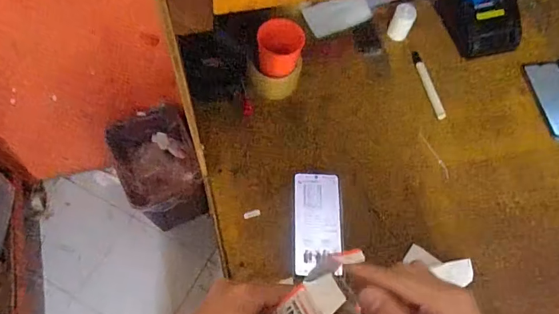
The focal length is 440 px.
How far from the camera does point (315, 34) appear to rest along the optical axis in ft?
2.740

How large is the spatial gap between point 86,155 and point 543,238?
1.403 metres

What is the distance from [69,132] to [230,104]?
0.967 meters

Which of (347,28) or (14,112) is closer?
(347,28)

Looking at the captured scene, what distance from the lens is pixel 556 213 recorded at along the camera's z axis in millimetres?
696

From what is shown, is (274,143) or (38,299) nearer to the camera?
(274,143)

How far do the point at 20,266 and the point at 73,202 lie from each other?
1.005ft

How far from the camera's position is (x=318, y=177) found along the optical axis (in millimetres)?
695

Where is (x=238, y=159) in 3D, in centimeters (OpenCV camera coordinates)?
(-6.6, 0.4, 69.8)

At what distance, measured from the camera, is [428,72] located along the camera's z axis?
81.8 centimetres

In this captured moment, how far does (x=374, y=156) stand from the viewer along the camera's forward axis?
0.743m

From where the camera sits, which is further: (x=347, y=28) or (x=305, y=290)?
(x=347, y=28)

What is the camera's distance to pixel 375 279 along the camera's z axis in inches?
13.25

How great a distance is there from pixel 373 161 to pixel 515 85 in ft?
1.064

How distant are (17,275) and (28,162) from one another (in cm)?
36.8

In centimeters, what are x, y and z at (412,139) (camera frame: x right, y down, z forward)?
(23.2, -3.0, 76.0)

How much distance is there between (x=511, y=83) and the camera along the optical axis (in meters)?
0.818

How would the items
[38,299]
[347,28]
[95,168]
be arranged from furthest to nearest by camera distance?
[95,168]
[38,299]
[347,28]

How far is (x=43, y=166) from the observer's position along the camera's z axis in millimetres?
1431

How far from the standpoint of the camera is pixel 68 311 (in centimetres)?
139.0

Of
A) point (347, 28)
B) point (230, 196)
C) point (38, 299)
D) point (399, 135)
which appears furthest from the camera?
point (38, 299)

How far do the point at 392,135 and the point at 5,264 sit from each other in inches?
41.65

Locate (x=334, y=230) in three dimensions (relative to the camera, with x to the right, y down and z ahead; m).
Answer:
(0.084, 0.112, 0.666)
